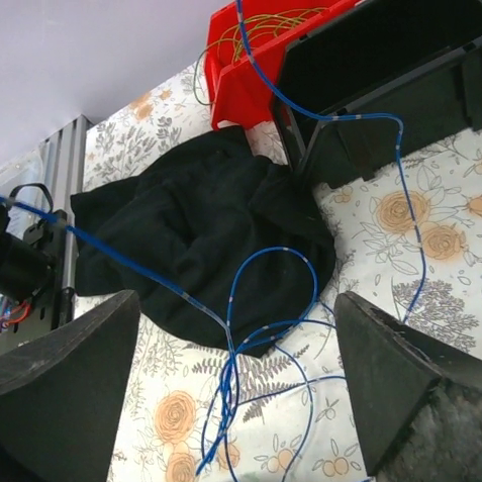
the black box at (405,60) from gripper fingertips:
348 millimeters.
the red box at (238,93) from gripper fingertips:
328 millimeters.
